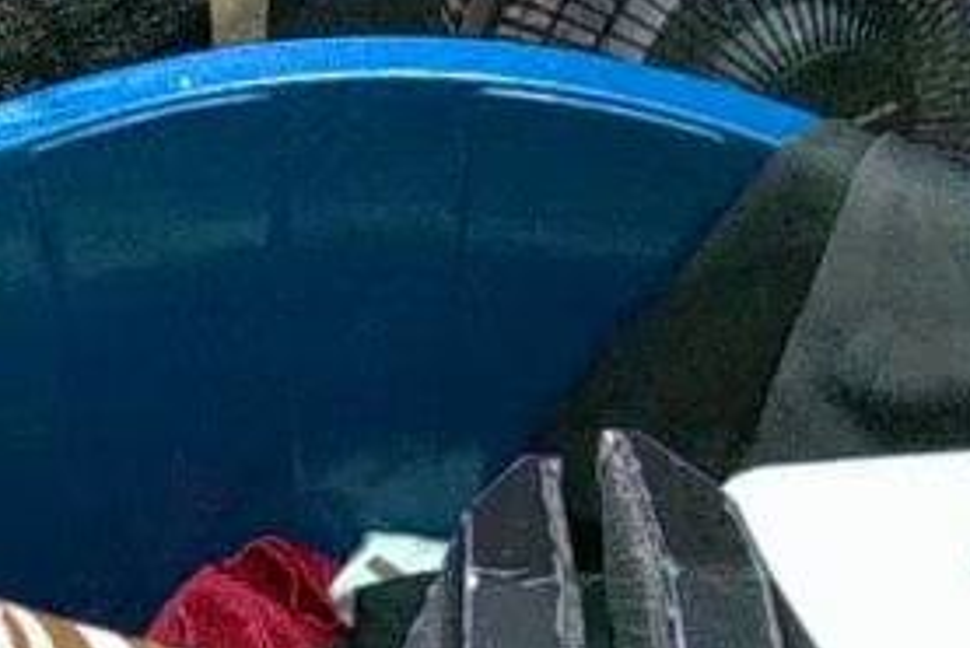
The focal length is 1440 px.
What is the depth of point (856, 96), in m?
0.604
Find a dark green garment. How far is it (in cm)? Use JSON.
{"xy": [919, 306], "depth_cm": 25.5}
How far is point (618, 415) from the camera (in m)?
0.308
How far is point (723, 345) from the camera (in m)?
0.285
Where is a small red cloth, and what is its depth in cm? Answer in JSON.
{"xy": [253, 600], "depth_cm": 35.2}
